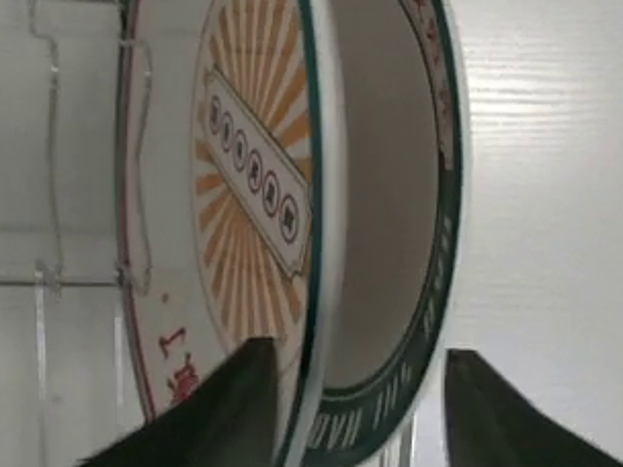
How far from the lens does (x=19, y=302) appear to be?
34.6cm

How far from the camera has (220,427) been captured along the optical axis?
100 mm

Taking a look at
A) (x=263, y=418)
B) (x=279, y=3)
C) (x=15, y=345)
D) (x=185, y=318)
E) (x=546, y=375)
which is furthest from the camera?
(x=546, y=375)

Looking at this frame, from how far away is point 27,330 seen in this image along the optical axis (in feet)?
1.145

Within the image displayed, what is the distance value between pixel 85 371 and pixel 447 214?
0.222m

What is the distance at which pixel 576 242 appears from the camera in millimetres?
369

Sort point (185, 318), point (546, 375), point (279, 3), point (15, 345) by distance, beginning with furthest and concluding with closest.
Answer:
1. point (546, 375)
2. point (15, 345)
3. point (185, 318)
4. point (279, 3)

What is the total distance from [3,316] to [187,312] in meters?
0.121

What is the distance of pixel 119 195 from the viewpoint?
32.0 centimetres

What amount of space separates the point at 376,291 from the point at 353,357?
21 millimetres

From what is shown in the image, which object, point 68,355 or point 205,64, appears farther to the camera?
point 68,355

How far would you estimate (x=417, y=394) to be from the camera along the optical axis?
0.194 meters

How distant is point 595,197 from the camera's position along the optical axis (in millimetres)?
366

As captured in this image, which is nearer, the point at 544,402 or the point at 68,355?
the point at 68,355

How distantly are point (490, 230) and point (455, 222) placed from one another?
0.607ft

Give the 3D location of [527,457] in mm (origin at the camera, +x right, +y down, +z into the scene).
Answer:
(24, 25, 88)

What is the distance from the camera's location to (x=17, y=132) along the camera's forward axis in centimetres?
33.2

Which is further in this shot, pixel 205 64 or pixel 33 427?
pixel 33 427

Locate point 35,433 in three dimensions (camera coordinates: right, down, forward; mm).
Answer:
(-120, 87, 359)

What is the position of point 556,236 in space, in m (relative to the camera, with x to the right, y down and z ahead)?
(0.114, 0.001, 0.368)

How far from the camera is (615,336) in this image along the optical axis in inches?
15.02

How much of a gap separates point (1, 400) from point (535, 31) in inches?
11.06

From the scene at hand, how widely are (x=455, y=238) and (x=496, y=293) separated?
195 mm
